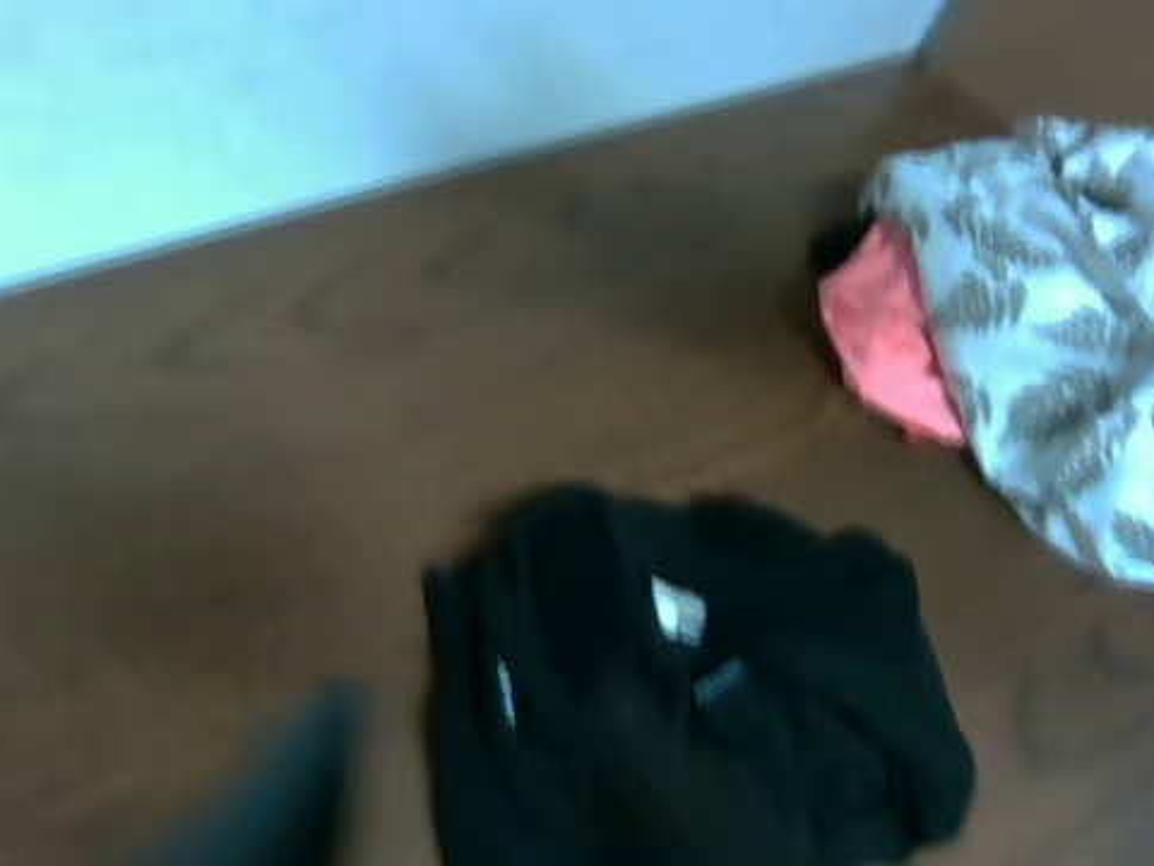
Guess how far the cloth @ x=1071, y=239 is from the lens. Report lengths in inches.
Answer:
It's roughly 21.4 inches from the lens.
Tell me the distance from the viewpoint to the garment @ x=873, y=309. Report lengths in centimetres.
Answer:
It's 55.8 centimetres away.
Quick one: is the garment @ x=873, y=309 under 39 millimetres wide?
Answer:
no
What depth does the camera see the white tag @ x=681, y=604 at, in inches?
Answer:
It's roughly 15.6 inches from the lens.
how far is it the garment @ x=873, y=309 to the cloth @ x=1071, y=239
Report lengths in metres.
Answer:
That's roughly 0.141 metres.
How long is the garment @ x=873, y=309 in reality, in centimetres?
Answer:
It's 14.8 centimetres long.
